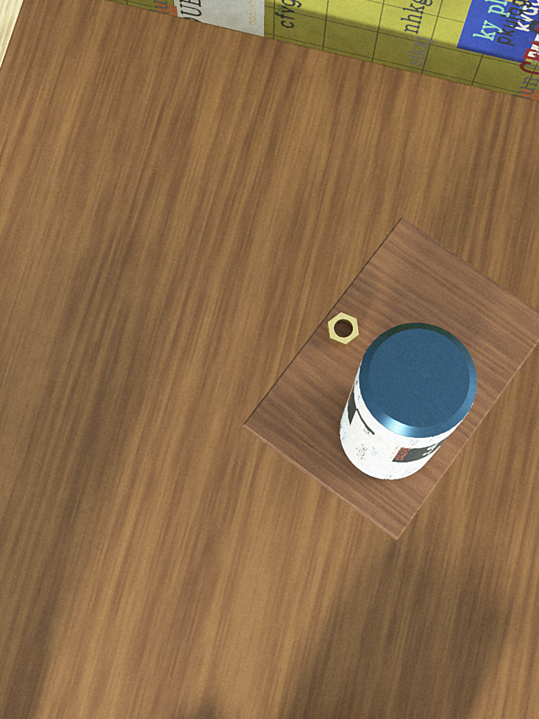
Question: what is distance of the can at x=406, y=399 to the camera
[mm] Roughly is fine.
Answer: 526 millimetres

Question: When you look at this photo, can you tell me which of the two, the spot at pixel x=298, y=531 or the nut at x=347, y=321, is positioned farther away from the camera that took it?
Answer: the spot at pixel x=298, y=531

Question: How much depth separates the spot at pixel x=429, y=410 from the spot at pixel x=137, y=450? [mm] Roughly is fine.
Answer: 388 millimetres

Question: Checking: how far is the spot at pixel x=188, y=458 from my camera right now? [mm] Roughly is fine.
Answer: 912 millimetres

Question: Length of the straight line joining the nut at x=347, y=321 and the spot at pixel x=517, y=285? [mm] Roughly is fine.
Answer: 322 millimetres

Question: Let me know the depth of the spot at pixel x=152, y=642. [mm] Roughly is fine.
Answer: 878 millimetres

Question: Checking: how far is the spot at pixel x=280, y=368 from my camera right now? [mm] Roughly is fine.
Answer: 930 millimetres

Question: Quick one: depth of the spot at pixel x=517, y=285? [mm] Roughly is fine.
Answer: 948 millimetres

